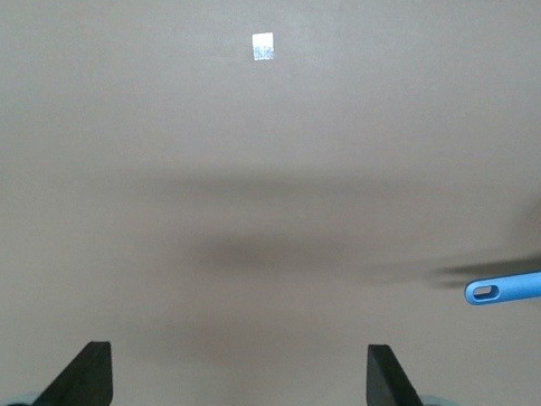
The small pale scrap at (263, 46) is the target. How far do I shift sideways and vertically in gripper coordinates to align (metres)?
right: 0.003 m / up: 0.201 m
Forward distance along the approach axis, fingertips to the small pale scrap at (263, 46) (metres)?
about 0.377 m
